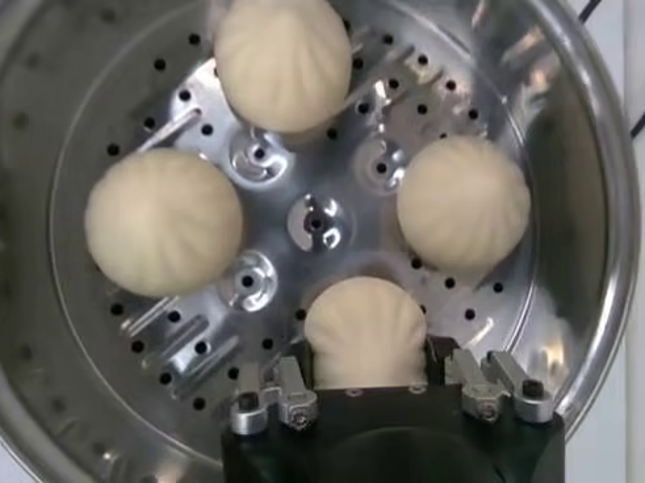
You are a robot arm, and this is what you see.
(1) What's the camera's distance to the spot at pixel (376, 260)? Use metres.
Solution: 0.245 m
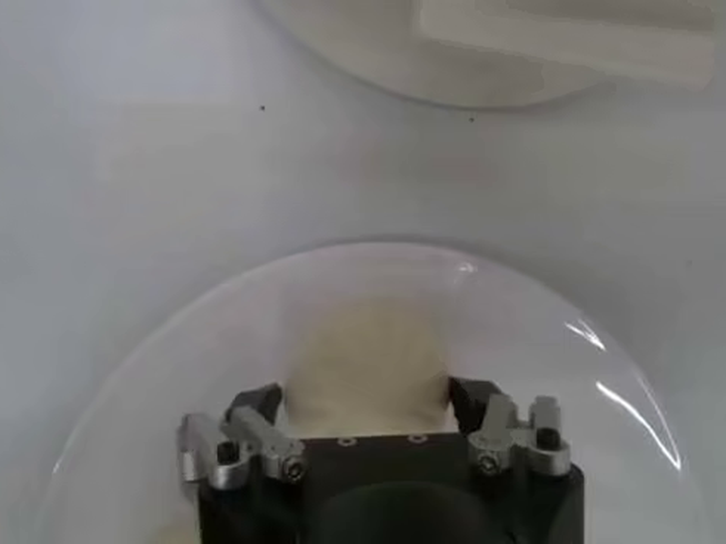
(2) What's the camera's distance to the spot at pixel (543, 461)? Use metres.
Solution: 0.149 m
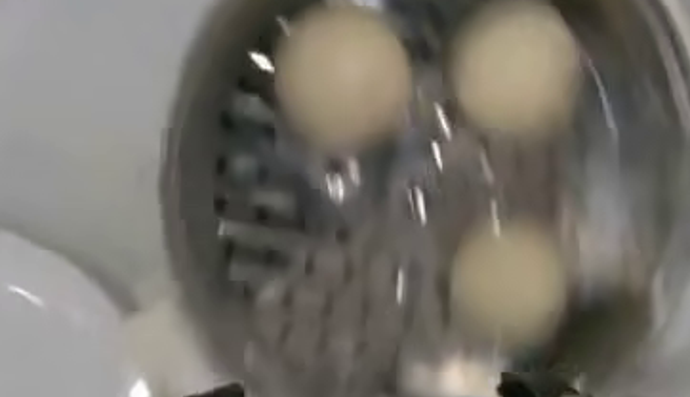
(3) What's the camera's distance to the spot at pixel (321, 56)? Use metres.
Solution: 0.342 m
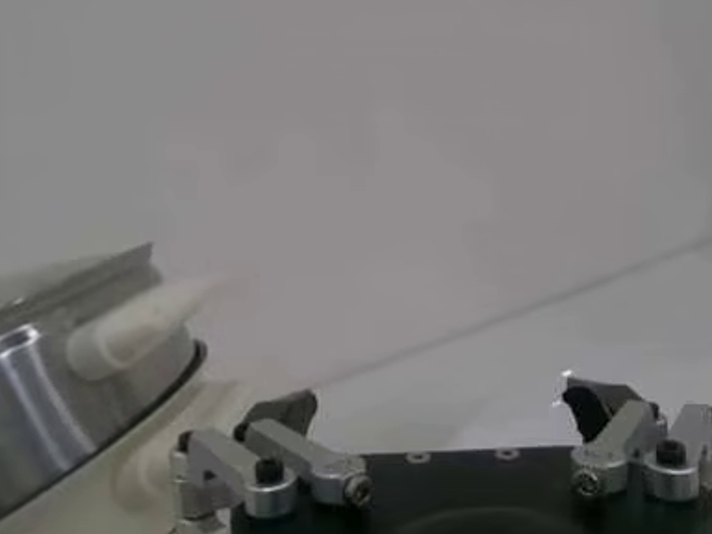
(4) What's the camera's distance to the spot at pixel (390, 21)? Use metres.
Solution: 0.565 m
